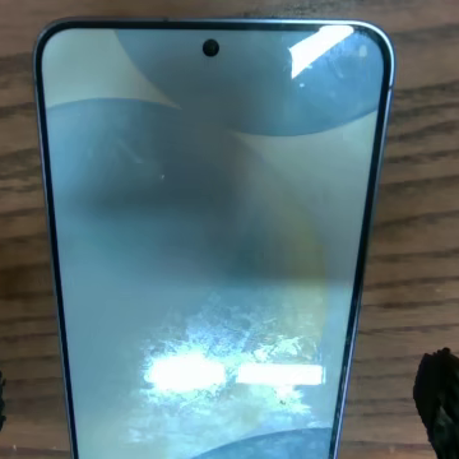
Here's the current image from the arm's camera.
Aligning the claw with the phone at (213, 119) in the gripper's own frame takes 0.1 inches right and 2.1 inches up.
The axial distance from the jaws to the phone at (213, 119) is 0.8 inches.
